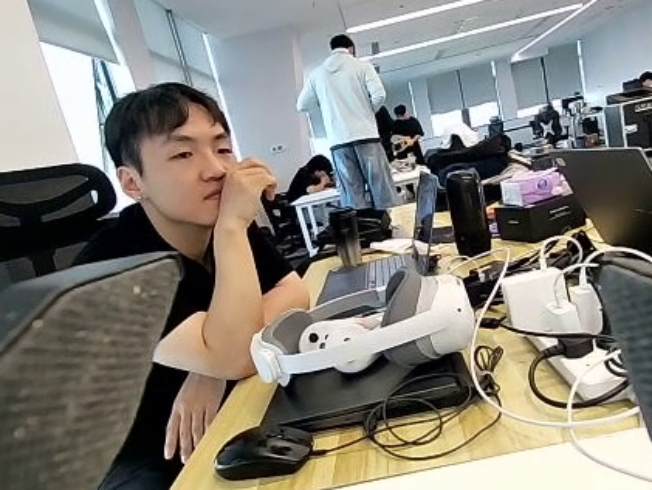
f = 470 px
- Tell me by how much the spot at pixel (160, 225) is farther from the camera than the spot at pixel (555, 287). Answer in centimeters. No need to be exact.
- By about 30 cm.
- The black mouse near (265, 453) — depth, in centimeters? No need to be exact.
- 50 cm.
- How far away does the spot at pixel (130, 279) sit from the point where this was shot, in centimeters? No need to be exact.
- Approximately 8 cm.
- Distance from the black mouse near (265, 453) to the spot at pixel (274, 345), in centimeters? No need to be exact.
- About 14 cm, straight-line.
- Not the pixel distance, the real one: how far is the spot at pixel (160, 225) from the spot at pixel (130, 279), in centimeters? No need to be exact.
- About 80 cm.
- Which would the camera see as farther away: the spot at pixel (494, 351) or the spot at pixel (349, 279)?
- It's the spot at pixel (349, 279).
